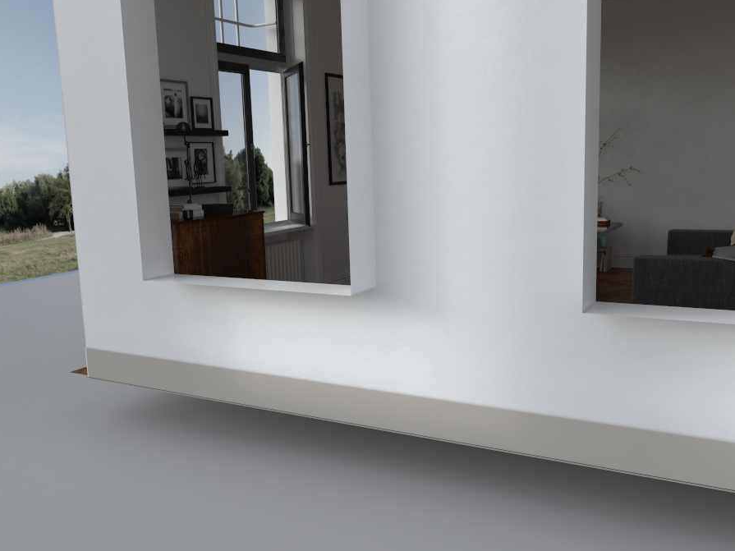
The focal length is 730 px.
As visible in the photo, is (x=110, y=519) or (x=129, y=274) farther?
(x=129, y=274)

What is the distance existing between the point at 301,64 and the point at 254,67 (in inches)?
23.2

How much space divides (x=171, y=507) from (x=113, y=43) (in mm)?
3179

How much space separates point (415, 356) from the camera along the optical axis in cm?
432

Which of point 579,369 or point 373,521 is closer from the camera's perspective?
point 579,369

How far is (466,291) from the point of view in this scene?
13.4 ft

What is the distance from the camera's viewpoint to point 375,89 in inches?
164

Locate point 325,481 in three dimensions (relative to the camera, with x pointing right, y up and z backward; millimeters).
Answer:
(-270, -1327, -4683)

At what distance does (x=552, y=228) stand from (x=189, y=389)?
289 centimetres

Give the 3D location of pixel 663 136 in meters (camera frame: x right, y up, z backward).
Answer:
(3.96, 1.85, -9.82)

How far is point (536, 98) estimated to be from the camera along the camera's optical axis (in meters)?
3.74

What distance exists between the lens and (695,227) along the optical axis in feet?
32.2

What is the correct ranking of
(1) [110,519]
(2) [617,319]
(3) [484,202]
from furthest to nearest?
(1) [110,519] > (3) [484,202] > (2) [617,319]

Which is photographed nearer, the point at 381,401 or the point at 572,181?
the point at 572,181

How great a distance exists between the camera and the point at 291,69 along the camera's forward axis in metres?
7.97

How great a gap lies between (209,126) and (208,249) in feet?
4.93

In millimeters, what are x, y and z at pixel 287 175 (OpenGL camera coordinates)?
(-940, 1181, -8563)

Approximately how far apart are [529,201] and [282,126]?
5.25m

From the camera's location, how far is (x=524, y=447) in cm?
407

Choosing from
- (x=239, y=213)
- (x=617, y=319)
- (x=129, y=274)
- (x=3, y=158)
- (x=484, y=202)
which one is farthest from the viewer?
(x=3, y=158)

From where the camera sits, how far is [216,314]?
503cm

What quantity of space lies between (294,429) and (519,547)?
223 cm

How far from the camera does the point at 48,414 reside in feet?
20.0
